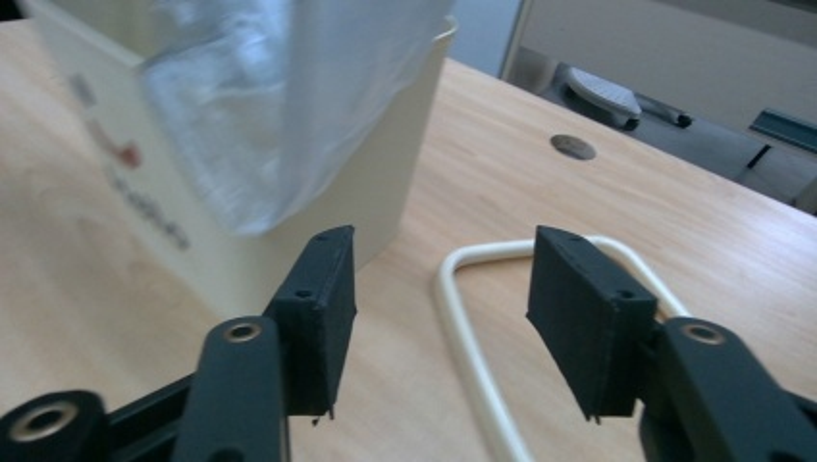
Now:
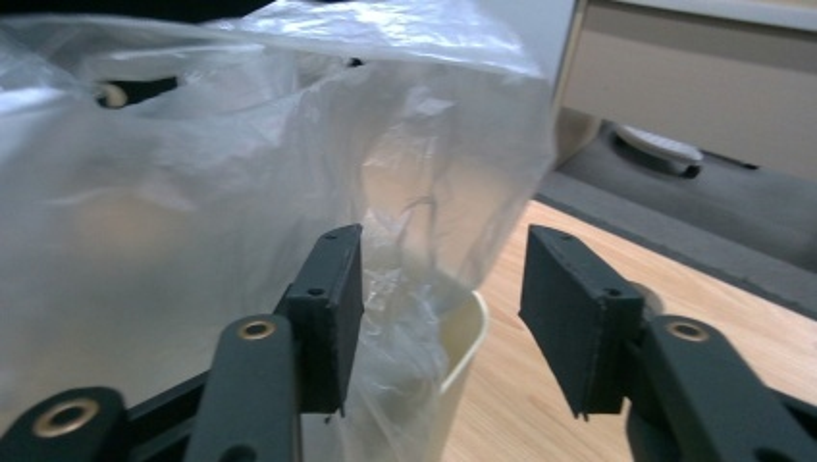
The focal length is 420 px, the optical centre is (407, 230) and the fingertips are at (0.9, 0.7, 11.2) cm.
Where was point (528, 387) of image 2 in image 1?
[479, 189]
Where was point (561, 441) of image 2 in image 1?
[503, 226]
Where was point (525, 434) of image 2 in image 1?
[474, 217]
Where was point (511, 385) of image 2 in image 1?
[463, 189]
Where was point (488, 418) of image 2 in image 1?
[441, 205]
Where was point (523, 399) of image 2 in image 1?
[472, 196]
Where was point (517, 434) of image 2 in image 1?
[467, 217]
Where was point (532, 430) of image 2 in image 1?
[481, 215]
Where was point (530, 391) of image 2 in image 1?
[481, 192]
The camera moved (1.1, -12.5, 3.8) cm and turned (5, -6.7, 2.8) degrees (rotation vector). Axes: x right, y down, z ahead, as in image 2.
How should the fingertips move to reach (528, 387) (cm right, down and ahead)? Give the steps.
Same point in image 1: (479, 189)
Lens distortion: small
Without the rotation = (479, 189) rotated by (-5, 6.7, -2.8) degrees = (529, 220)
Parallax in y = 220 − 387 = -167 px
Pixels from centre = 220 − 230 = -10 px
Depth = (focal length × move down − pixels from centre × move ahead) / parallax = (420 × (-12.5) − (-10) × 3.8) / (-167) = (-5250 − (-38)) / (-167) = -5212 / (-167) = 31.2 cm
Right of the camera ≈ 9.1 cm
Down from the camera ≈ 11.8 cm
Offset = (right, down, depth) − fingertips = (9.1, 11.8, 31.2) − (0.9, 0.7, 11.2) = (8.2, 11.1, 20.0) cm
Is that point where the fingertips would close? no
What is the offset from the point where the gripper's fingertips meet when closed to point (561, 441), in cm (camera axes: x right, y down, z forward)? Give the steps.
Same point in image 1: (503, 226)
Lens distortion: small
Without the rotation = (503, 226) rotated by (-5, 6.7, -2.8) degrees = (557, 257)
Parallax in y = 257 − 441 = -184 px
Pixels from centre = 257 − 230 = 27 px
Depth = (focal length × move down − pixels from centre × move ahead) / parallax = (420 × (-12.5) − 27 × 3.8) / (-184) = (-5250 − 102.6) / (-184) = -5352.6 / (-184) = 29.1 cm
Right of the camera ≈ 10.8 cm
Down from the camera ≈ 14.8 cm
Offset = (right, down, depth) − fingertips = (10.8, 14.8, 29.1) − (0.9, 0.7, 11.2) = (9.9, 14.1, 17.9) cm
Is that point where the fingertips would close? no
